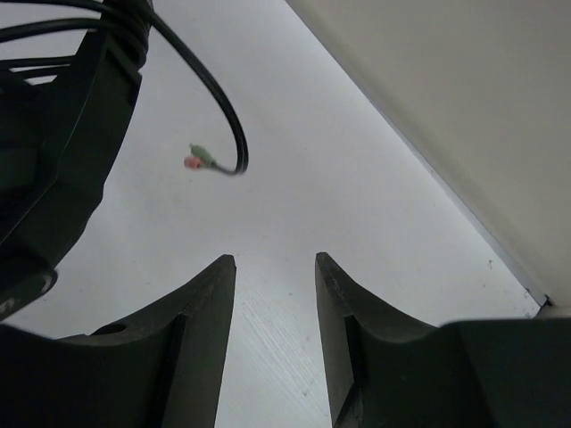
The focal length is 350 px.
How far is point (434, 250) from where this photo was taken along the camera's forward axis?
55.1 cm

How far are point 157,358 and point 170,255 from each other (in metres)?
0.404

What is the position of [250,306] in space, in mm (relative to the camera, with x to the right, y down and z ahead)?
(-47, 115, 451)

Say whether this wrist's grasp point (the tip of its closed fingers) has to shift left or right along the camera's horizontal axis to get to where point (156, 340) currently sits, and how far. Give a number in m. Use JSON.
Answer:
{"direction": "left", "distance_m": 0.019}

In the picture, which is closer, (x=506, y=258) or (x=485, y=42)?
(x=485, y=42)

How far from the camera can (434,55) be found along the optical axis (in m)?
0.499

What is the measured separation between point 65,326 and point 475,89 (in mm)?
599

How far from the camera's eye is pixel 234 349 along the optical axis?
1.410 feet

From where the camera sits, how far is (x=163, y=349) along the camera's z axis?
0.065 m

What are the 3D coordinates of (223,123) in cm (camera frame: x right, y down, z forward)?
(-9.4, -13.7, 52.0)

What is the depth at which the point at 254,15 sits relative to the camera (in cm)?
59.8

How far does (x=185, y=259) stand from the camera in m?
0.448

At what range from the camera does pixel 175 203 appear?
1.527ft

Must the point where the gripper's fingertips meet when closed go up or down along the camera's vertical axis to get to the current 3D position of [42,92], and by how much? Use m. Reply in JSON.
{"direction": "up", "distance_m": 0.056}

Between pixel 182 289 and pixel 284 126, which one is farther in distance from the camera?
pixel 284 126

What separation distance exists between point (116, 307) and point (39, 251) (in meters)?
0.339

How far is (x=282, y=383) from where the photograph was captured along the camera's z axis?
0.432 meters

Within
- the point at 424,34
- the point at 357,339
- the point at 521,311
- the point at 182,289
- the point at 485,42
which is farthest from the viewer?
the point at 521,311

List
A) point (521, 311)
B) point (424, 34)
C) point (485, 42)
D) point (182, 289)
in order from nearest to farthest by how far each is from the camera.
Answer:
point (182, 289) → point (485, 42) → point (424, 34) → point (521, 311)

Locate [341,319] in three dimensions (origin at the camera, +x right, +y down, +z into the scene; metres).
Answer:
(0.012, 0.024, 0.081)

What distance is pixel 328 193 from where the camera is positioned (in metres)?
0.531

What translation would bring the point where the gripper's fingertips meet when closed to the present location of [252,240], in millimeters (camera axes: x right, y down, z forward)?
(-41, 13, 329)

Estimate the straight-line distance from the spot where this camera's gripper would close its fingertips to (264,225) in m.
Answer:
0.341

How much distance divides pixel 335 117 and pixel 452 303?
0.345 m

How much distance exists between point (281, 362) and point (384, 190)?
30.2cm

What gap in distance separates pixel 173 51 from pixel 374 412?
585 mm

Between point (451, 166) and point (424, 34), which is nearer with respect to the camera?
point (424, 34)
